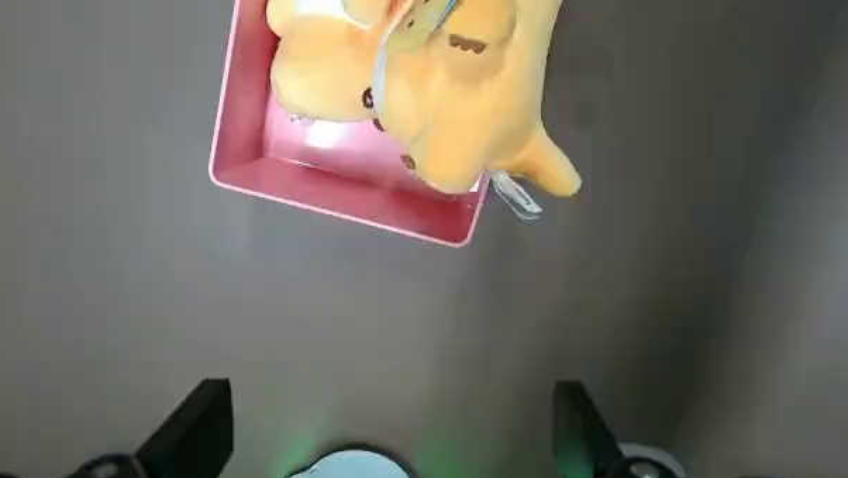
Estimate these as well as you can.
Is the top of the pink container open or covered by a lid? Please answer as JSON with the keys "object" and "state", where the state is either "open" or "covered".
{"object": "pink container", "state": "open"}
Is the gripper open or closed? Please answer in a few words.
The gripper is open.
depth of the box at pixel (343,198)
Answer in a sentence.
The camera's distance to the box at pixel (343,198) comes out to 0.527 m.
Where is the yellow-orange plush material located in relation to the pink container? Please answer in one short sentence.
The plush material is in the pink container, with part of it extending over the rim.
